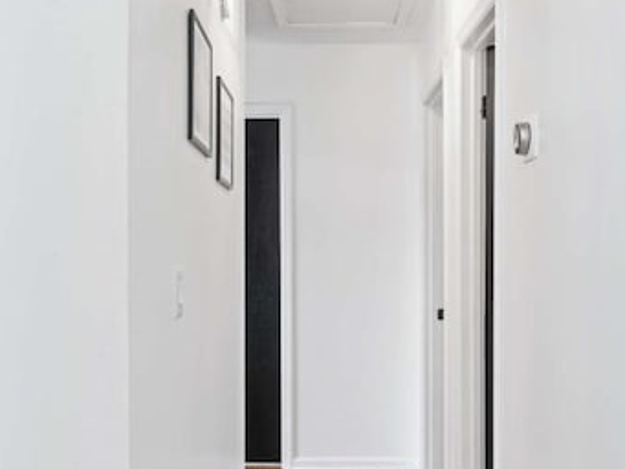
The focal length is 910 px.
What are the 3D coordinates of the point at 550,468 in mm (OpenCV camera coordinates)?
(564, 553, 2153)

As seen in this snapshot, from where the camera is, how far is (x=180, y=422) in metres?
2.36

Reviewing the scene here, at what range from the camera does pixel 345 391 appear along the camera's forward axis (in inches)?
206

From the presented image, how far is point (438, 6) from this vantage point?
421cm

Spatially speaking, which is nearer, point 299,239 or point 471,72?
point 471,72

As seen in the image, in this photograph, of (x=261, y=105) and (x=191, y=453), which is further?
(x=261, y=105)

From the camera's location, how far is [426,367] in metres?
4.88

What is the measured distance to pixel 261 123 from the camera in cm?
529

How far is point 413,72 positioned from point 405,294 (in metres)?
1.28

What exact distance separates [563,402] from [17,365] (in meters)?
1.17

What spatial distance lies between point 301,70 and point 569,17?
11.0 ft

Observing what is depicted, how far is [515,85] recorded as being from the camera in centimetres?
256

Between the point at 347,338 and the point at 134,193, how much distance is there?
357cm

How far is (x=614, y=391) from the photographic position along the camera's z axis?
5.51 feet

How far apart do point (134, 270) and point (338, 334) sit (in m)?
3.54

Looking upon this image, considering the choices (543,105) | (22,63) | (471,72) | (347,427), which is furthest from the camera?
(347,427)

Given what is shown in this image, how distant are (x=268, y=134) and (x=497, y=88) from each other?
266 centimetres

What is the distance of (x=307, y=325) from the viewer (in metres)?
5.26

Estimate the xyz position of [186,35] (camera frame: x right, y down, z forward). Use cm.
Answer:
(-34, -53, 243)

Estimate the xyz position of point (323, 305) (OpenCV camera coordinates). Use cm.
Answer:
(6, 41, 526)

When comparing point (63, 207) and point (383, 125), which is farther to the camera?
point (383, 125)

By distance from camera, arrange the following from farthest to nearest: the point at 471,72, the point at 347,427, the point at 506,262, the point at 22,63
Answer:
the point at 347,427 > the point at 471,72 > the point at 506,262 > the point at 22,63

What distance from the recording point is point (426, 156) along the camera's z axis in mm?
5003
